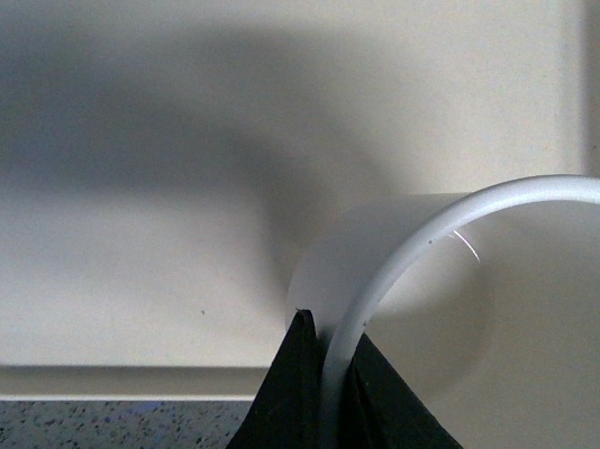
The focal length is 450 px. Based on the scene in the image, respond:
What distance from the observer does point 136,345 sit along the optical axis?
17.9 cm

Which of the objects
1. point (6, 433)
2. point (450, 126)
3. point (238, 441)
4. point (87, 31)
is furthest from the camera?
point (450, 126)

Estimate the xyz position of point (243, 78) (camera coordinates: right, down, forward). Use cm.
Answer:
(-2.5, -6.5, 19.8)

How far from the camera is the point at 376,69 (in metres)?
0.210

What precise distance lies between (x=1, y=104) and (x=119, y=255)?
79 millimetres

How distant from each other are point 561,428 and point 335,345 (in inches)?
3.70

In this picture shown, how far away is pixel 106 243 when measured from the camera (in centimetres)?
18.1

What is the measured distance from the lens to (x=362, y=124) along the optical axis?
0.206 m

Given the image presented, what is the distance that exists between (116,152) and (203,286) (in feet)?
0.222

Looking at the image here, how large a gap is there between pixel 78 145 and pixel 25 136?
21 millimetres

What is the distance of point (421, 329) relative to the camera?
177 mm

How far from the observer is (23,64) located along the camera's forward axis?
182 millimetres

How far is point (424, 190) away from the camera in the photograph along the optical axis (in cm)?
20.8

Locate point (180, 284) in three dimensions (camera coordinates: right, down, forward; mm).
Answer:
(-50, 25, 184)

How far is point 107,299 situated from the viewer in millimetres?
179

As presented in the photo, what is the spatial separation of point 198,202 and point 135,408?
0.088 meters

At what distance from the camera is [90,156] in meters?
0.184

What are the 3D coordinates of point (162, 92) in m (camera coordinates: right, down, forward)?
(-0.059, -0.057, 0.192)

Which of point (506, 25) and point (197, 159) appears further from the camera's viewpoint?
point (506, 25)

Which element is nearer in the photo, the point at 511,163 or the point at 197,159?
the point at 197,159

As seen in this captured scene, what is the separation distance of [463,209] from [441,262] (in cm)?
10.3

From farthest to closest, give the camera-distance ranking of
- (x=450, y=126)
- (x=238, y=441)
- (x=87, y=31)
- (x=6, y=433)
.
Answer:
(x=450, y=126)
(x=87, y=31)
(x=6, y=433)
(x=238, y=441)
